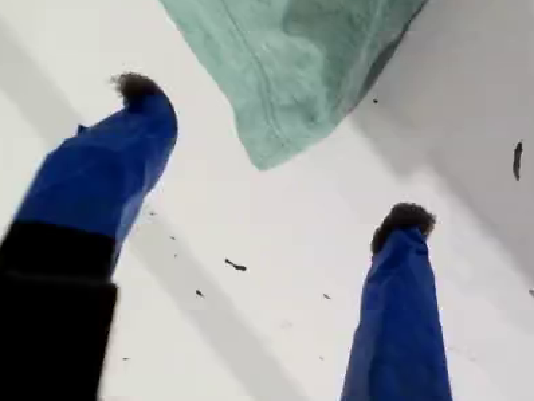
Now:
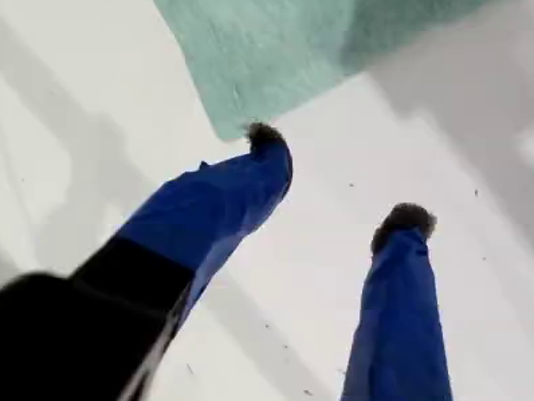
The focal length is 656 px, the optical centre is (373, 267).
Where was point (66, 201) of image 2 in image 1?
out of view
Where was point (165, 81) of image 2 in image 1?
out of view
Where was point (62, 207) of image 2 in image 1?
out of view
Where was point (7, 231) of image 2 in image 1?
out of view
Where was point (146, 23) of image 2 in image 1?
out of view
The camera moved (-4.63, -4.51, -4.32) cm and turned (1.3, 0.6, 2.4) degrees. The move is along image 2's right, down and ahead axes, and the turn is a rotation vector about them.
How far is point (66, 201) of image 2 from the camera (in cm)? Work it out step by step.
In image 1: out of view, so can't triangulate
Estimated depth ≈ 34.9 cm
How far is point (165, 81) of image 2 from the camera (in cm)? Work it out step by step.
In image 1: out of view, so can't triangulate
Estimated depth ≈ 27.4 cm
